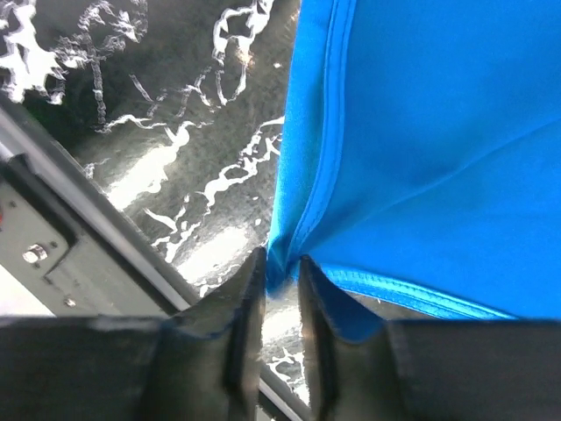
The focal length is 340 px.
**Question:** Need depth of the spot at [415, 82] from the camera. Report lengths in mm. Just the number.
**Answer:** 137

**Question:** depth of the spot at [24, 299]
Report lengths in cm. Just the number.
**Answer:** 32.4

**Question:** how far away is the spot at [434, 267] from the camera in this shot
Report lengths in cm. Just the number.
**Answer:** 17.1

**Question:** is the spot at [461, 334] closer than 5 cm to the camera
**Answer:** Yep

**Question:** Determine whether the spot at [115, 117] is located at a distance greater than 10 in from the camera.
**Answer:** Nope

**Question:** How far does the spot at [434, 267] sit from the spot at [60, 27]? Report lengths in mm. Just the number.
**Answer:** 232

